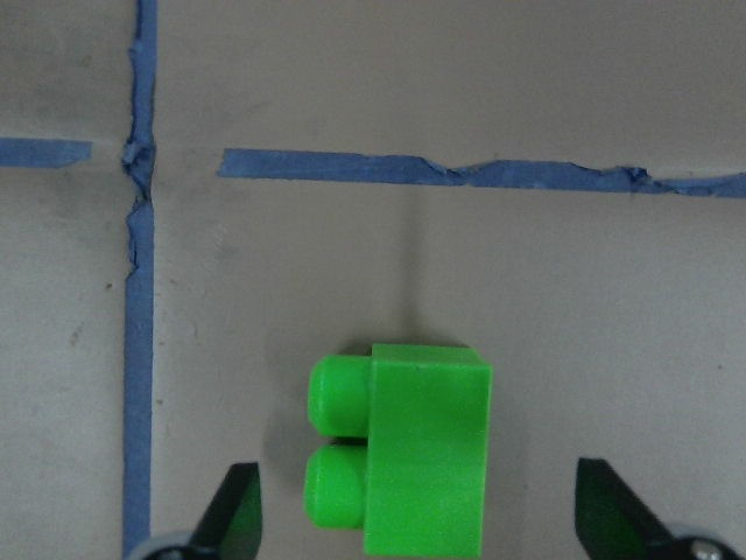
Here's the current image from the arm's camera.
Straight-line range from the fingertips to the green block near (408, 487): 1 centimeter.
